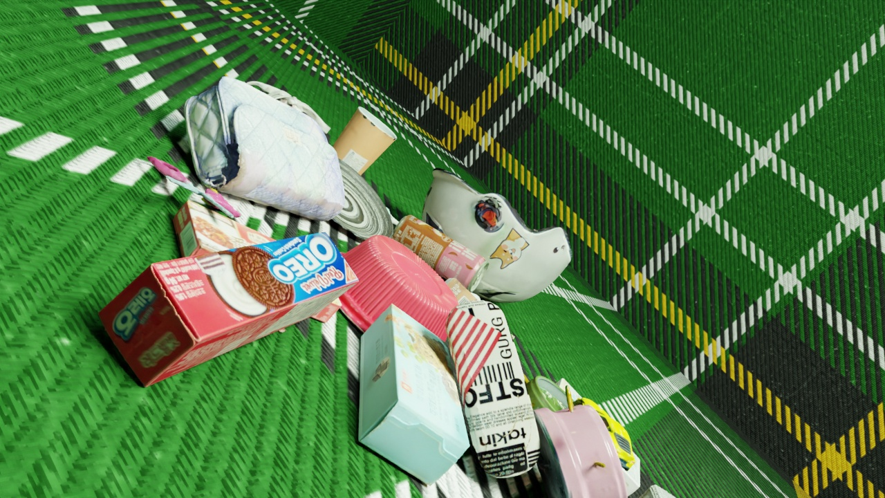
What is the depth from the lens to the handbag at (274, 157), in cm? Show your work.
Opposite edges: (185, 122), (340, 170)
Real size parallel to the image plane ≈ 18.9 cm
Size in the image = √((340 − 185)² + (170 − 122)²) = 162 px
Focal length ≈ 630 px
Distance from the camera = focal length × real size ÷ size in the image = 630 × 18.9 ÷ 162 = 73.5 cm
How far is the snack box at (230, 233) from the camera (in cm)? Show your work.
Opposite edges: (173, 221), (340, 301)
Real size parallel to the image plane ≈ 16.9 cm
Size in the image = √((340 − 173)² + (301 − 221)²) = 185 px
Distance from the camera = focal length × real size ÷ size in the image = 630 × 16.9 ÷ 185 = 57.6 cm
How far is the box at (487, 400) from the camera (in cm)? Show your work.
Opposite edges: (470, 302), (514, 476)
Real size parallel to the image plane ≈ 17.2 cm
Size in the image = √((514 − 470)² + (476 − 302)²) = 179 px
Distance from the camera = focal length × real size ÷ size in the image = 630 × 17.2 ÷ 179 = 60.5 cm
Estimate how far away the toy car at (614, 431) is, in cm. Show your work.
Opposite edges: (581, 397), (634, 464)
Real size parallel to the image plane ≈ 9.7 cm
Size in the image = √((634 − 581)² + (464 − 397)²) = 85 px
Distance from the camera = focal length × real size ÷ size in the image = 630 × 9.7 ÷ 85 = 71.9 cm
